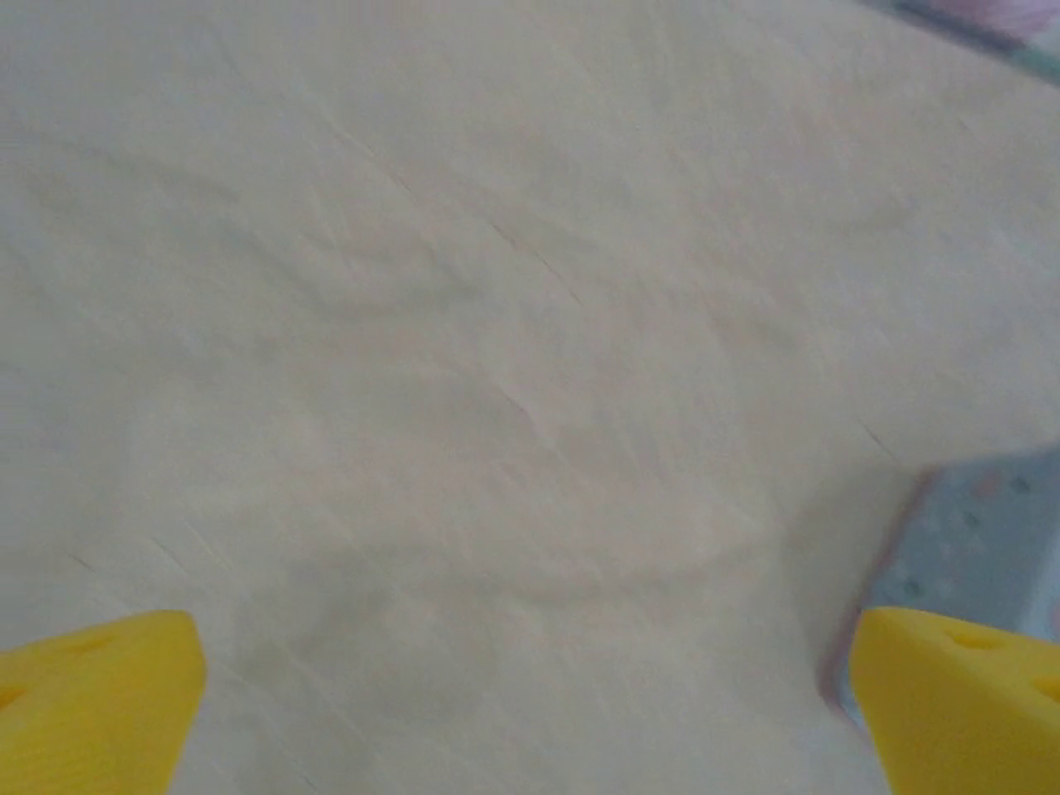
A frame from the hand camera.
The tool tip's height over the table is 14.2 cm.
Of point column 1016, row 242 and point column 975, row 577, point column 975, row 577 is higher.
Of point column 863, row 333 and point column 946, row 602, point column 946, row 602 is higher.
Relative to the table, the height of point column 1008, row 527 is 5.7 cm.
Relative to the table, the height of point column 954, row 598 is 4.8 cm.
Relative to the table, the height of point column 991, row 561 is 5.5 cm.
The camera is 23.8 cm above the table.
